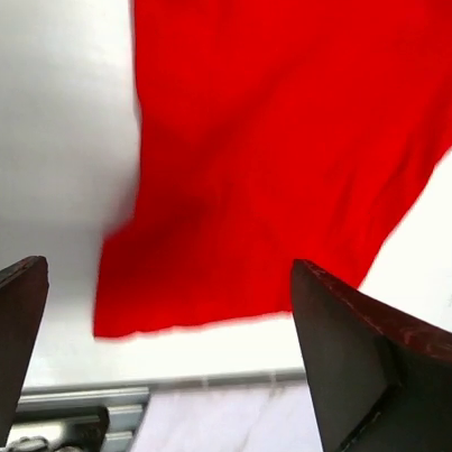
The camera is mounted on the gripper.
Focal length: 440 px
How much more must the gripper move forward for its fingers to be level with the red fabric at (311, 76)?
3.2 in.
Left or right of the gripper: the red fabric?
Right.
